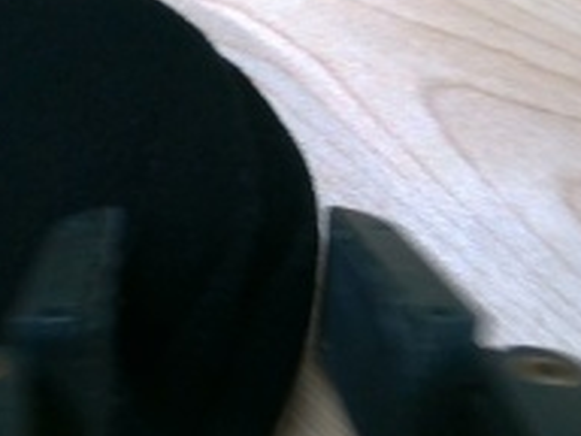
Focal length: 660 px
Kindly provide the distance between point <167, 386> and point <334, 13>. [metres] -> 0.077 metres.
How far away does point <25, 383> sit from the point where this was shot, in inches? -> 2.6 inches.
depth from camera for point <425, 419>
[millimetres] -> 76 millimetres.
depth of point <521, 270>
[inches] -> 4.8 inches.
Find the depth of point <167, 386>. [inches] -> 3.6 inches.
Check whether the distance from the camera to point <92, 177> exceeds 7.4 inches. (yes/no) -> No.
